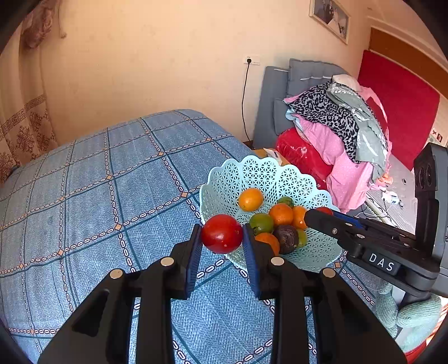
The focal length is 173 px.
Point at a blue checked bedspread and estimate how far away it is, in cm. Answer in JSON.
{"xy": [112, 196], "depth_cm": 27.5}
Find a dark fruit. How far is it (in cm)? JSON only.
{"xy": [286, 238], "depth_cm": 20.6}
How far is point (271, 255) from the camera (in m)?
0.09
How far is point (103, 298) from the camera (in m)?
0.05
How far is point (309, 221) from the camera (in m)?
0.15
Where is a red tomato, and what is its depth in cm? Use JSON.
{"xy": [222, 234], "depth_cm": 11.0}
